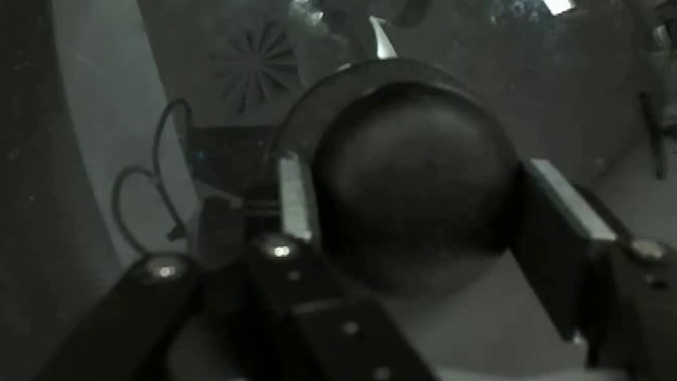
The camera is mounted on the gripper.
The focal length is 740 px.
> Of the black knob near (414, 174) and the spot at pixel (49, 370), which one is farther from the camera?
The more distant is the black knob near (414, 174).
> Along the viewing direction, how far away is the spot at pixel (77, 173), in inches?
7.9 in from the camera.
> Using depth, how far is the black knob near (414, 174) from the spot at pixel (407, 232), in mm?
About 12 mm apart.
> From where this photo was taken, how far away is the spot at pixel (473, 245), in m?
Around 0.163 m.
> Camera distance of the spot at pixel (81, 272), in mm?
About 204 mm.
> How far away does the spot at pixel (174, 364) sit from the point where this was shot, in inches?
It's about 4.3 in away.
